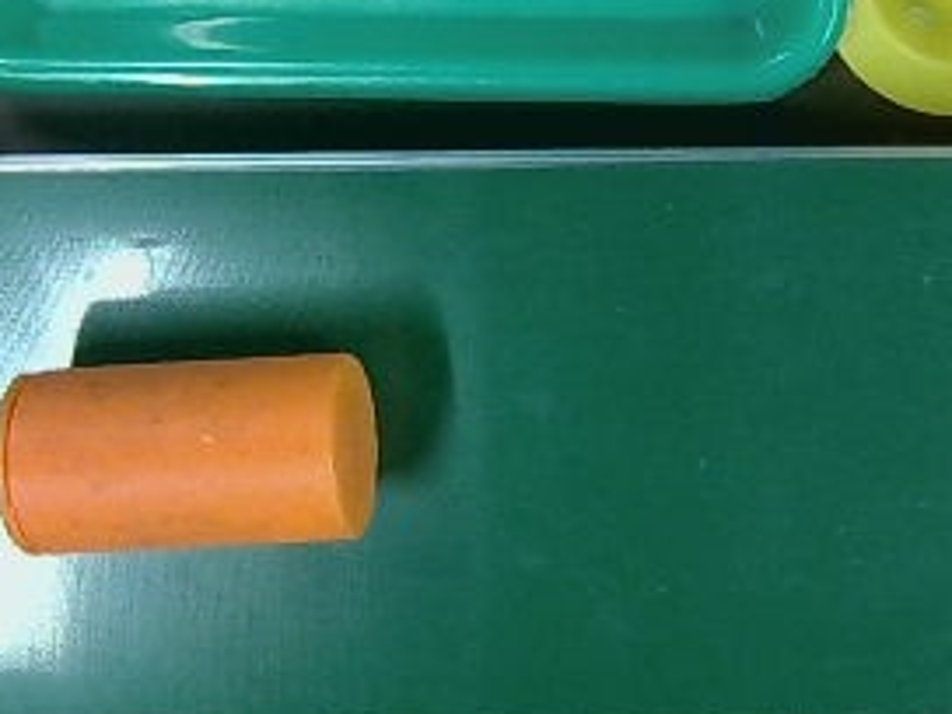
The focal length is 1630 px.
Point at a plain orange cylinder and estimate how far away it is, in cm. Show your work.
Location: (222, 449)
Opposite edges: (180, 361), (190, 543)
Size in pixels = sqrt((190 - 180)**2 + (543 - 361)**2) = 182 px
Physical size ~ 4.4 cm
Depth = focal length * physical size / size in pixels = 1630 * 4.4 / 182 = 39.4 cm
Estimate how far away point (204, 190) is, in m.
0.407
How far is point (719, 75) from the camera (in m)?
0.432
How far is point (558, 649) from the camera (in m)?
0.430
